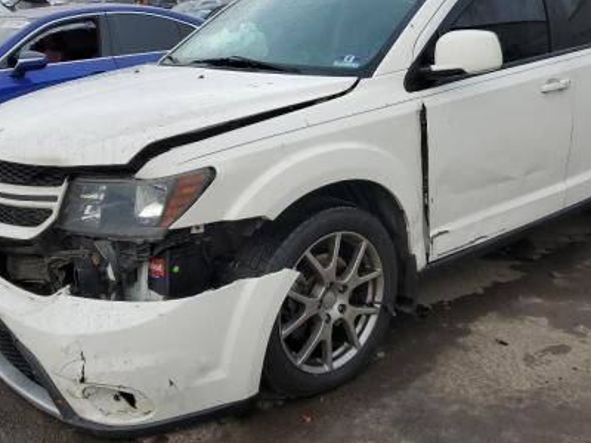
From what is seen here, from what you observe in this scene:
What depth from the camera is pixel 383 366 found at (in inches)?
132

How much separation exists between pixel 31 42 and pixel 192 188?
15.0 ft

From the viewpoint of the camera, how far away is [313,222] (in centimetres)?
285

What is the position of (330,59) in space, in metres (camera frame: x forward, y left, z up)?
(3.35, -0.16, 0.74)

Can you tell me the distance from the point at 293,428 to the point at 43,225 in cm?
122

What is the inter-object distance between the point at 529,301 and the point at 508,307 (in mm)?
147

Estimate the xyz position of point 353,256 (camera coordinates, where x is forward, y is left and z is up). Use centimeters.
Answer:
(309, -25, -14)

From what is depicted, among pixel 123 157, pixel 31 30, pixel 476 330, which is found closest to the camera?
pixel 123 157

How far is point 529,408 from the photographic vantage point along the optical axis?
2.98 metres

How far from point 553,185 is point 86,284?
2622 mm

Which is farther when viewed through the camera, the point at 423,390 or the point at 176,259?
the point at 423,390

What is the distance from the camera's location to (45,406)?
8.97 ft

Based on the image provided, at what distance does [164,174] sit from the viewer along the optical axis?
8.27 feet

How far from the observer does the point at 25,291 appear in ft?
9.02

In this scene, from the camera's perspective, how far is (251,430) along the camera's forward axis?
9.68 feet

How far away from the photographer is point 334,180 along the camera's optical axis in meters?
2.90

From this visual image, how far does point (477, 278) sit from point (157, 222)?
95.2 inches

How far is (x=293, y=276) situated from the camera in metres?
2.77

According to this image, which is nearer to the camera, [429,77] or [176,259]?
[176,259]

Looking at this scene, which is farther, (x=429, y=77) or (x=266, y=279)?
(x=429, y=77)

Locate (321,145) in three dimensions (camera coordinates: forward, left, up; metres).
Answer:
(2.87, -0.10, 0.30)

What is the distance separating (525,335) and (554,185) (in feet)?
3.06

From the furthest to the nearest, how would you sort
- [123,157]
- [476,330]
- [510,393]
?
[476,330] → [510,393] → [123,157]
